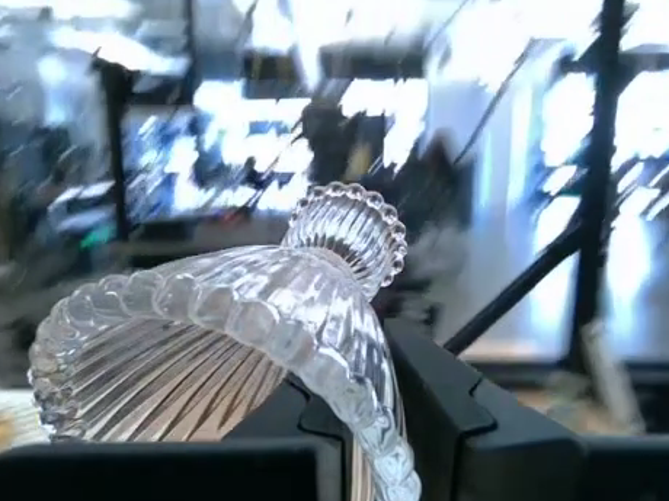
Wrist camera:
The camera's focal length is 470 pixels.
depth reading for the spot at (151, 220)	105.9 cm
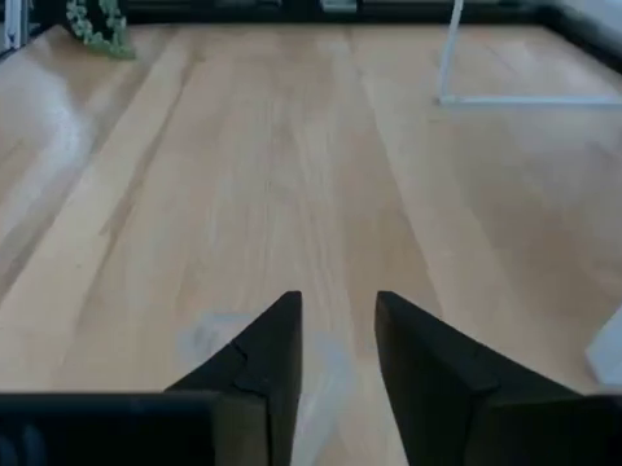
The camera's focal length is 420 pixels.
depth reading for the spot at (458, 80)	45.2 cm
